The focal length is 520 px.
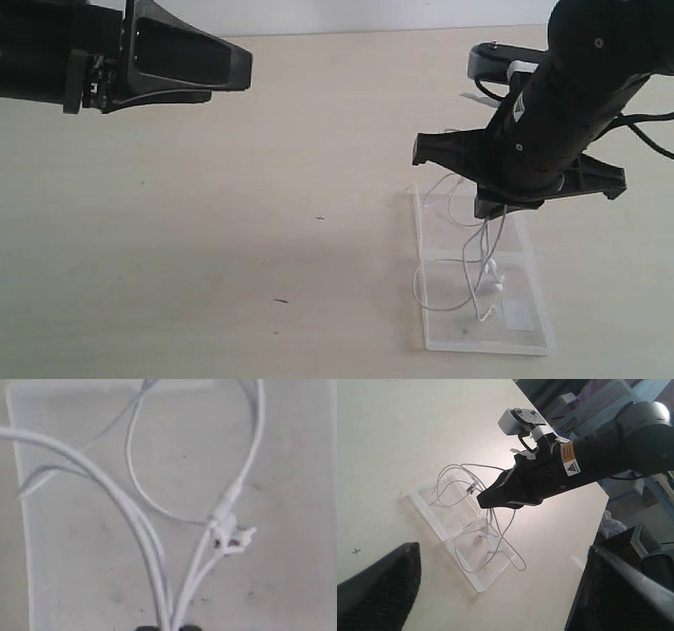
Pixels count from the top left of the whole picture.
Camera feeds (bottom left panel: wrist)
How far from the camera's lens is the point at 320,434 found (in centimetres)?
18.6

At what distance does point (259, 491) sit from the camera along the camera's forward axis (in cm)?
19.0

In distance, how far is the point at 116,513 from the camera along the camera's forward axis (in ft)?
0.651

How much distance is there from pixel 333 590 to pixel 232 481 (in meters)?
0.053

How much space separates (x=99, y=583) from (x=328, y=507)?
0.296 ft

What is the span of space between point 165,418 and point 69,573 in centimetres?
7.0

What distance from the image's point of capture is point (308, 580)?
0.189 meters

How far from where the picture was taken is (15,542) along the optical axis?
20.5 cm

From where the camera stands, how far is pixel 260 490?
190 mm

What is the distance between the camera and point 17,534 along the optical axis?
20.5cm

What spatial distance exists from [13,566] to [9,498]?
0.090 feet

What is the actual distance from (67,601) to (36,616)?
1.4 centimetres

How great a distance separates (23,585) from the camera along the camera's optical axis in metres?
0.206

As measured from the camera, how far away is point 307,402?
0.611 feet

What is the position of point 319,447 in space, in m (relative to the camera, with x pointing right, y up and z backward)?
(0.053, 0.020, -0.187)

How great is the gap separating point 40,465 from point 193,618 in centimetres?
8.3

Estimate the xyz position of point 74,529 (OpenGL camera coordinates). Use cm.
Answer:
(-3.6, -1.0, -20.1)

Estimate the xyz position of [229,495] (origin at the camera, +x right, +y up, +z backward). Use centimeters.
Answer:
(2.2, 0.4, -19.1)
